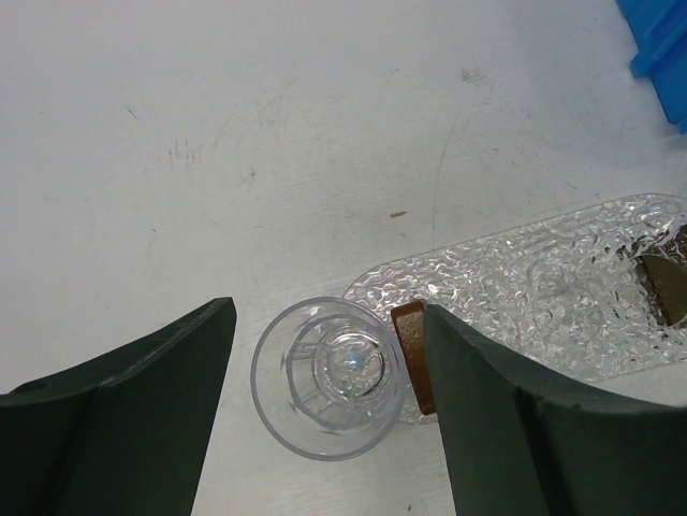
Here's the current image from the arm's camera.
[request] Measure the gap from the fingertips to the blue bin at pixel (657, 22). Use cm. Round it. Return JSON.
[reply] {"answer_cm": 32}
